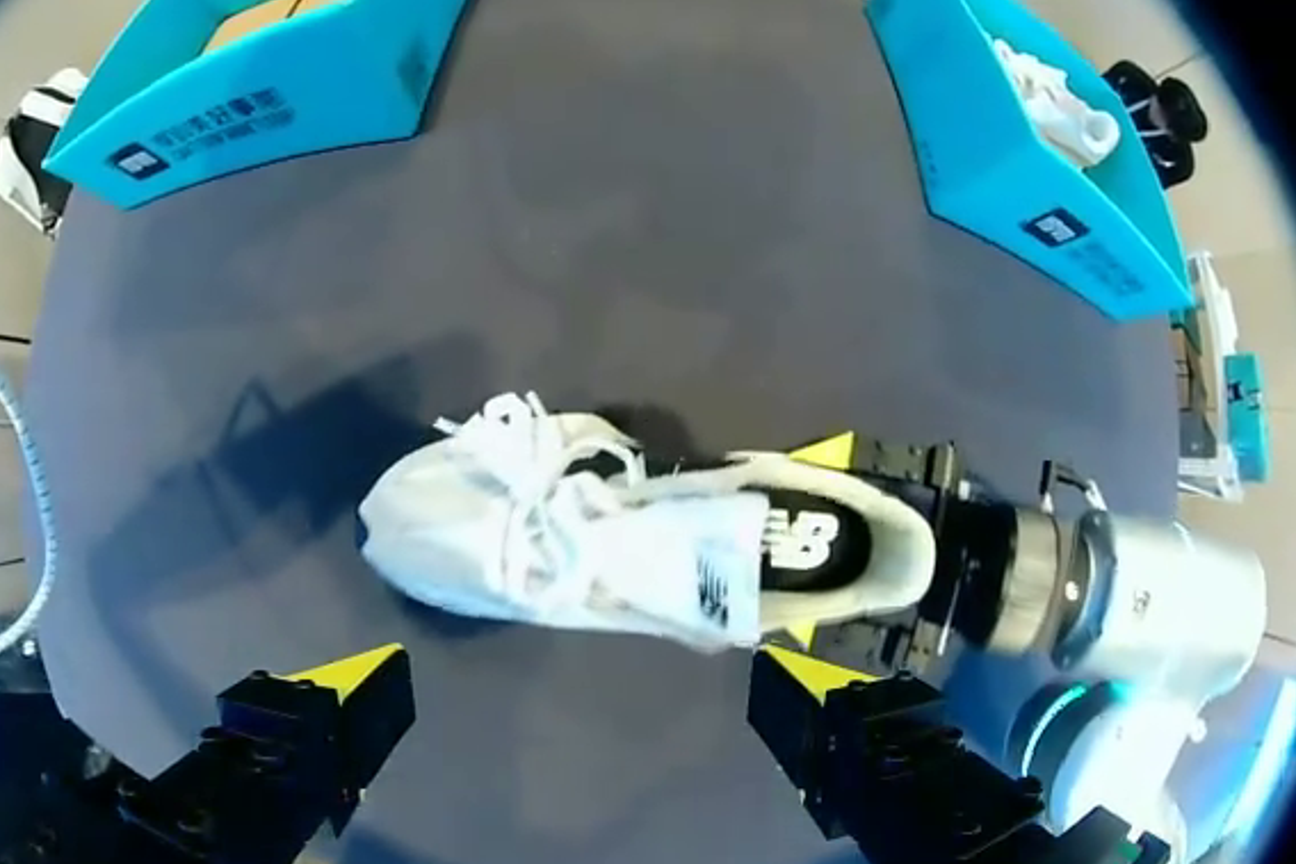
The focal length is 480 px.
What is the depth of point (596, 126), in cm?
27.6
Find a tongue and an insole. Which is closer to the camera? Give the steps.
Tongue: at (676, 557), depth ≈ 16.5 cm
Insole: at (820, 539), depth ≈ 24.4 cm
Comparison: 16.5 < 24.4
Closer to the camera: tongue
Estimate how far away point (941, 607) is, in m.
0.195
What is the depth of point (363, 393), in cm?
28.4
